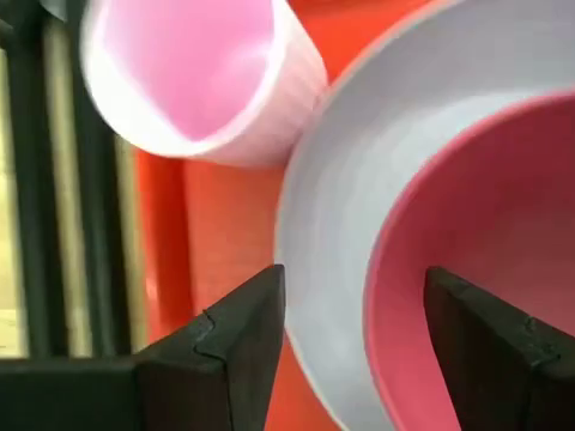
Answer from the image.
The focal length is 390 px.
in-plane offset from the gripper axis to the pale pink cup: Left 3 inches / up 2 inches
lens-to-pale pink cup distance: 9 inches
